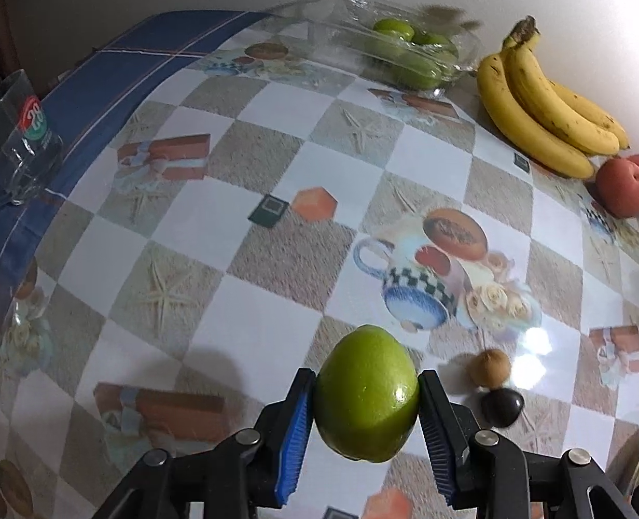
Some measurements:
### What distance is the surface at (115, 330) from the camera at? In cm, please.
Looks like 17.5 cm.

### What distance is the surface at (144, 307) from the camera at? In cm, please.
Looks like 18.3 cm.

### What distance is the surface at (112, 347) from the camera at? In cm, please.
Looks like 17.0 cm.

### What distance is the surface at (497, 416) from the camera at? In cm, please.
Looks like 15.0 cm.

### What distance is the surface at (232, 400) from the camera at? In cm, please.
Looks like 16.3 cm.

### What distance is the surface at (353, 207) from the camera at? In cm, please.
Looks like 22.3 cm.

